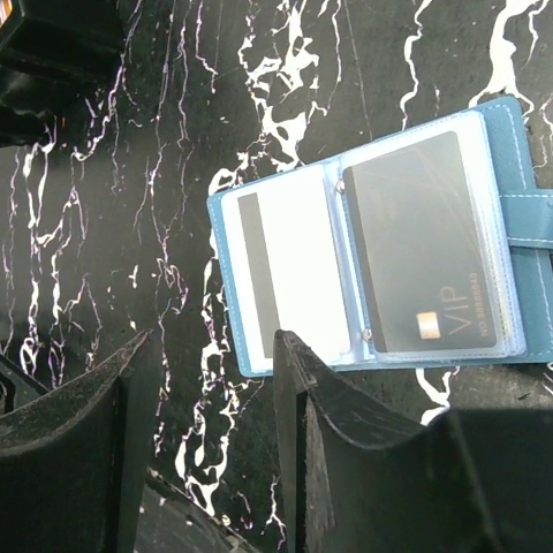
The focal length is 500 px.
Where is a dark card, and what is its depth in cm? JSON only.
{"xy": [410, 210], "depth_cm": 20.7}
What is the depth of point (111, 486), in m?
0.089
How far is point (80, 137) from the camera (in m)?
0.371
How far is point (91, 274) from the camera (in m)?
0.378
